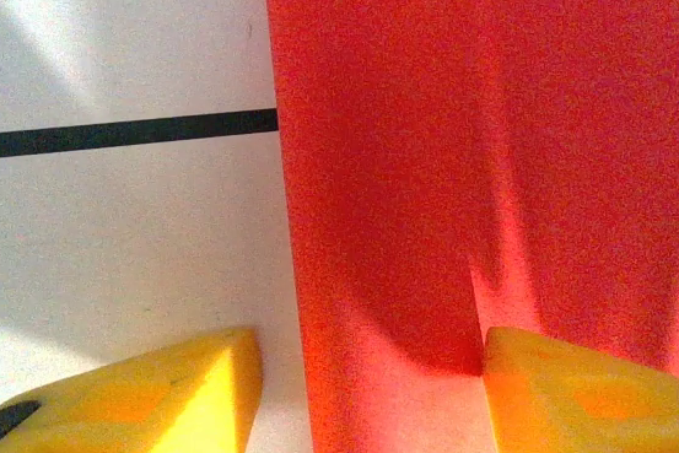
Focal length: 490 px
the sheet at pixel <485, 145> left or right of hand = right
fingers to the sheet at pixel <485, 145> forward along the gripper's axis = 1.5cm
